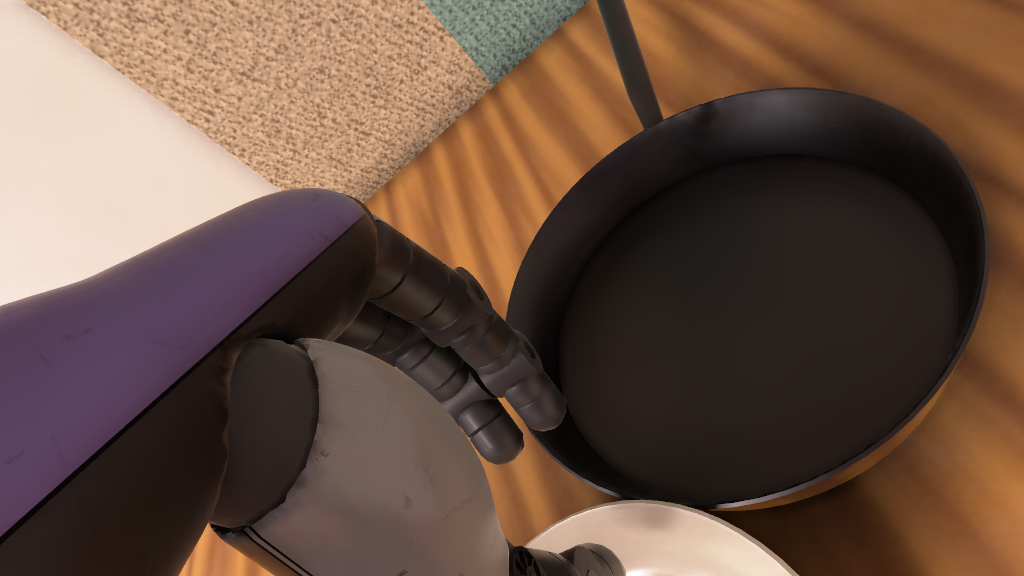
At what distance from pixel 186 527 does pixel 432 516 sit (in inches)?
2.01

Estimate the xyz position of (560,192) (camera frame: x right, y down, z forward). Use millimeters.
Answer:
(42, -82, 525)

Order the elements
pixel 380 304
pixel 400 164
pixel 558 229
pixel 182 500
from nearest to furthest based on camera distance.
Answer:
pixel 182 500, pixel 380 304, pixel 558 229, pixel 400 164

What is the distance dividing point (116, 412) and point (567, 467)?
257 mm

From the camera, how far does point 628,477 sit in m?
0.349

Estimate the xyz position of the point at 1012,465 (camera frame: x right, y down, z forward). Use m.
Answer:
(0.209, 0.074, 0.255)

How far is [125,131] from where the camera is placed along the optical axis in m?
0.627

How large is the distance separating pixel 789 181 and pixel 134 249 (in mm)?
692

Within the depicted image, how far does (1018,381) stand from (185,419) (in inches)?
12.75

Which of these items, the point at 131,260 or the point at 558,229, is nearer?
the point at 131,260

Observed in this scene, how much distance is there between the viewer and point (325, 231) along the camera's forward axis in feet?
0.567

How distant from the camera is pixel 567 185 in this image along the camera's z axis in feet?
1.718

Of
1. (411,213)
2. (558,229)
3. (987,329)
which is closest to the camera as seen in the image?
(987,329)

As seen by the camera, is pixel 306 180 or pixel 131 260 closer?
pixel 131 260

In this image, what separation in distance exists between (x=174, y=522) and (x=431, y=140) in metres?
0.652

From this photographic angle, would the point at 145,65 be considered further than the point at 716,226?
Yes

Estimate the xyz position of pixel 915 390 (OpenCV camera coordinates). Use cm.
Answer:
(18.9, 4.8, 28.6)

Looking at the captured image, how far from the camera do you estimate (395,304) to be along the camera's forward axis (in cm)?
24.3

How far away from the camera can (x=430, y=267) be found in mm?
246

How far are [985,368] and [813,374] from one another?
0.234 ft

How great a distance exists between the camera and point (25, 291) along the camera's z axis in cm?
70.1

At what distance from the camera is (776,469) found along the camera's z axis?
304mm

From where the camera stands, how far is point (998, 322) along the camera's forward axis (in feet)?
0.934
